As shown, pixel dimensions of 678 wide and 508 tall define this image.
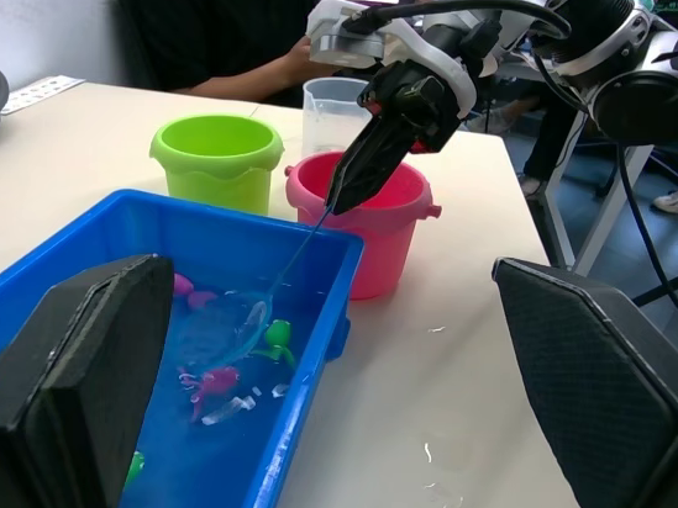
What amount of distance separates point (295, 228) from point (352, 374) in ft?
0.362

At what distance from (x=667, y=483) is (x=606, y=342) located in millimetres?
18

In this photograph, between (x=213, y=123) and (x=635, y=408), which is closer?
(x=635, y=408)

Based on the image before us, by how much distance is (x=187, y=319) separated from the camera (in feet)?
1.175

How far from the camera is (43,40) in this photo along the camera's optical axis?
774mm

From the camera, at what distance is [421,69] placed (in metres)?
0.287

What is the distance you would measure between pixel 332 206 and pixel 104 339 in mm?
261

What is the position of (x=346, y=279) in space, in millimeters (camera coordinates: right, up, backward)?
(4, -15, -300)

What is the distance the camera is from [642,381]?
6.3 centimetres

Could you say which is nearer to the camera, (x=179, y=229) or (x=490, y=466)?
(x=490, y=466)

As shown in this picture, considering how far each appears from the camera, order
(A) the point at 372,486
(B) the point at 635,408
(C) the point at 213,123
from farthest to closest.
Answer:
(C) the point at 213,123
(A) the point at 372,486
(B) the point at 635,408

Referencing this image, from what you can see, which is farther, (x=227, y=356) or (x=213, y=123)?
(x=213, y=123)

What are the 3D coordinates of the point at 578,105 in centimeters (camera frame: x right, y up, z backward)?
(19.3, 12.0, -39.2)

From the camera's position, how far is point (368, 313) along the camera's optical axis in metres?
0.400

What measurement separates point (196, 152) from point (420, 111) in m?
0.277

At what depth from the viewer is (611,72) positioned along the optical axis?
35.0 centimetres

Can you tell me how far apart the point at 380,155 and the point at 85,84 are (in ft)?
2.566

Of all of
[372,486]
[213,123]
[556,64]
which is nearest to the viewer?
[372,486]

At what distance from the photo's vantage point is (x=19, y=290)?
0.921ft

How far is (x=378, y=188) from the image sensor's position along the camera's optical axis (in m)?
0.326

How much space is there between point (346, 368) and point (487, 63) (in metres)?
0.229

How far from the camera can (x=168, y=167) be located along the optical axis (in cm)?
40.9

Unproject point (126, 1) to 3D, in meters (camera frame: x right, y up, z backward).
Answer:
(-0.414, 0.491, -0.904)
